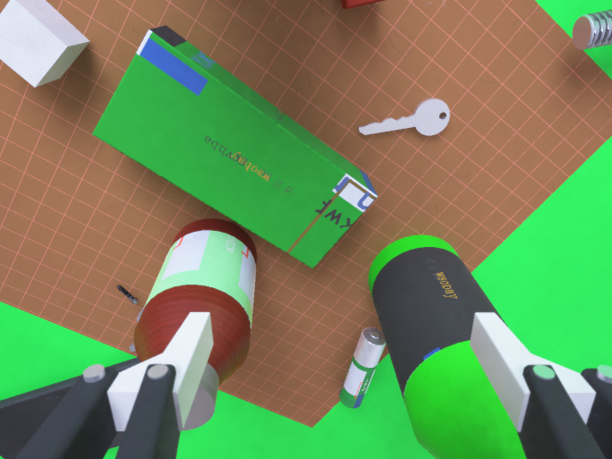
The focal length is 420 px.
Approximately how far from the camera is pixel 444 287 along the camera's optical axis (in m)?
0.221

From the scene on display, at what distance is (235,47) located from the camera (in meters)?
0.212

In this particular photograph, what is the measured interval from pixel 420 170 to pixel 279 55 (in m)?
0.103

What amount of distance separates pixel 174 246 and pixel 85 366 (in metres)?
0.140

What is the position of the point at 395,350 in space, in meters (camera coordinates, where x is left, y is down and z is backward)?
(-0.046, 0.062, -0.217)

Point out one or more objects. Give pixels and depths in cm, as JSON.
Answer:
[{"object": "block", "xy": [35, 40], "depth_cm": 18.3}, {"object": "key", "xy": [419, 120], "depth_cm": 23.1}, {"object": "bolt", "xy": [128, 294], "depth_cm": 27.5}, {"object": "bottle", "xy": [203, 284], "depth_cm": 19.9}, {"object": "box", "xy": [232, 148], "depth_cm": 20.3}, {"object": "battery", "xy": [362, 367], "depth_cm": 29.9}]

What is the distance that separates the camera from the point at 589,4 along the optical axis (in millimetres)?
211

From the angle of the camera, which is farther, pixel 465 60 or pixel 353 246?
pixel 353 246

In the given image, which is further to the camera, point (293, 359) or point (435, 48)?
point (293, 359)

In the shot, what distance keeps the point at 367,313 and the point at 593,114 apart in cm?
18.3

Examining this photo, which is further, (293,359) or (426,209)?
(293,359)

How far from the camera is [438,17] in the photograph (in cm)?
21.0

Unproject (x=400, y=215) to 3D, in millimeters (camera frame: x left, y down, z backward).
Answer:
(-59, -9, -262)

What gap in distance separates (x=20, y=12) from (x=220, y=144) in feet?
0.314

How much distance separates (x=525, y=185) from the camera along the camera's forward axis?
0.257 m

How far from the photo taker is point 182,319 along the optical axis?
0.183 m

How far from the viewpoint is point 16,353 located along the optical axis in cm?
29.8

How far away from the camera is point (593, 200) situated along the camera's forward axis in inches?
10.43
